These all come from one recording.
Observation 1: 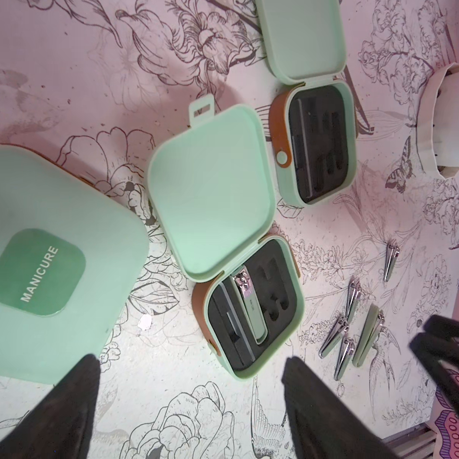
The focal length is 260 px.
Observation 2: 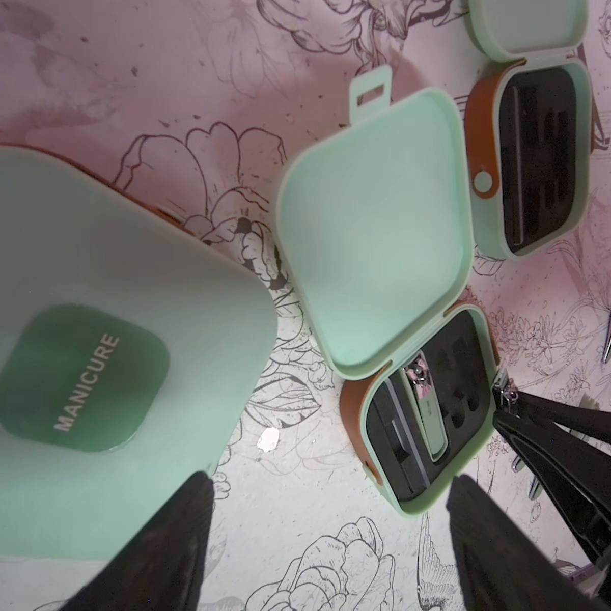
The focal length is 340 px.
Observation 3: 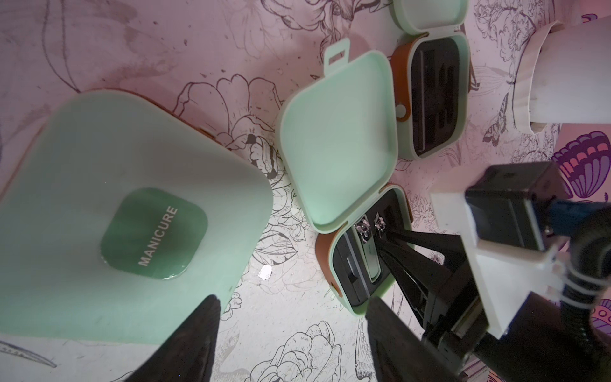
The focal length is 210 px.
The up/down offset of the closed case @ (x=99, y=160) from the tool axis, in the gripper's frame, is 57 millimetres up.
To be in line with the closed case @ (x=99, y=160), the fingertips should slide 82 millimetres left.
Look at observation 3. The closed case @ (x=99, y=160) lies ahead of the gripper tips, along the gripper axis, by 23 millimetres.
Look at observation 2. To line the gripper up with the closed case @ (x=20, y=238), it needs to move 83 millimetres left.
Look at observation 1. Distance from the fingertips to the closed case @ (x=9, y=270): 105 millimetres.
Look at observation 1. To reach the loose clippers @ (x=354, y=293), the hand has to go right.
